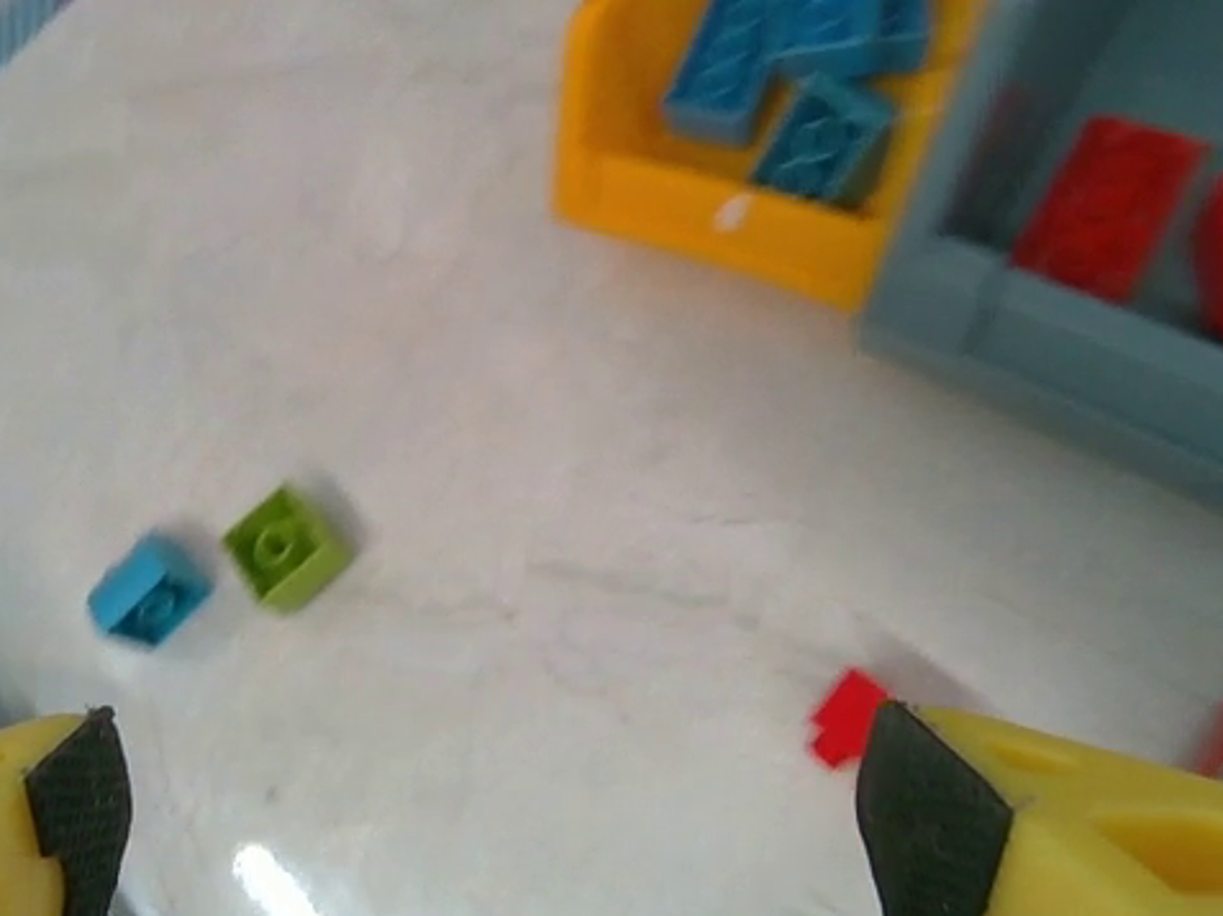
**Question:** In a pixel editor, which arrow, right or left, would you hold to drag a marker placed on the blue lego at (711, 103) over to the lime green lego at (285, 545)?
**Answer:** Left.

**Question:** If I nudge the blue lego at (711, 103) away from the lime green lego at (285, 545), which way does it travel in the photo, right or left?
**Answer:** Right.

